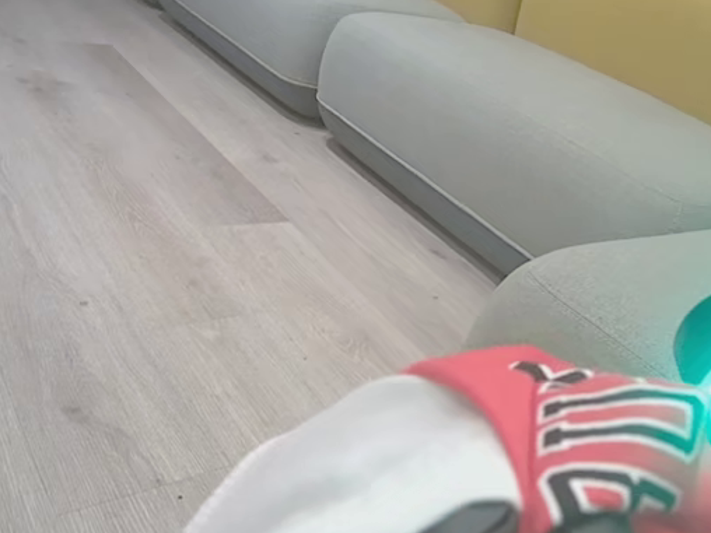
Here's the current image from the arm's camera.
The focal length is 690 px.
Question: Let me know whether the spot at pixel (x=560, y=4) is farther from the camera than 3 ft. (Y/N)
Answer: Y

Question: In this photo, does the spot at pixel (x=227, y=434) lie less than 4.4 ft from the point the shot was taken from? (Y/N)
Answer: Y

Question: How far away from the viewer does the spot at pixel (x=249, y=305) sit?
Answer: approx. 4.0 ft

